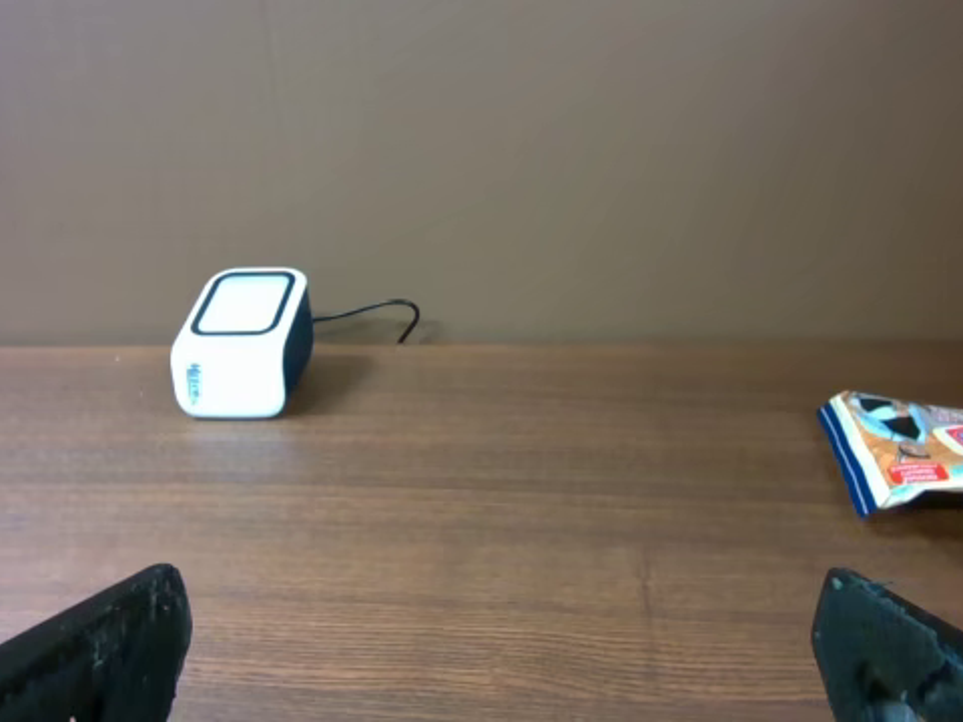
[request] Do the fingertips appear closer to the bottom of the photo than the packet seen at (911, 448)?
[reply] Yes
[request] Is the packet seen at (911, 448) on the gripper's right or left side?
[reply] Right
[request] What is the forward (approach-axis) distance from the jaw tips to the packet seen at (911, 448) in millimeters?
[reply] Approx. 273 mm
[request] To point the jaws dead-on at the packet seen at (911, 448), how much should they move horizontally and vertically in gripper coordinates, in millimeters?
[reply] 254 mm right and 146 mm down
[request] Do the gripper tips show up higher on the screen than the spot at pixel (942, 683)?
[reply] Yes
